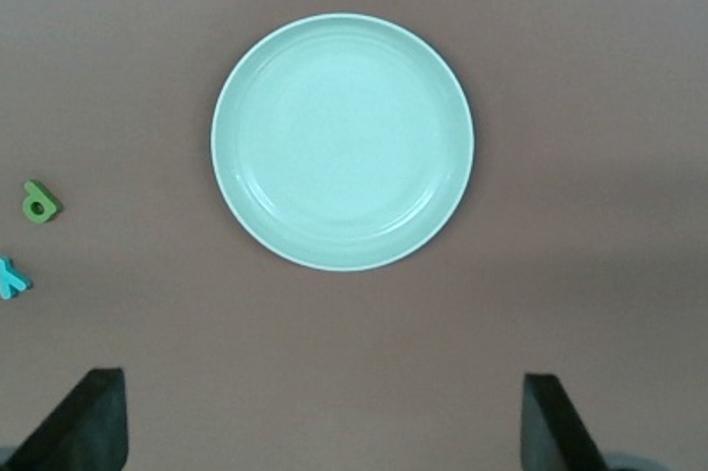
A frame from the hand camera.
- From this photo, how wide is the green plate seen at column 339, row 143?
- 19.9 cm.
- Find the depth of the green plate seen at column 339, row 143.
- 53.1 cm.
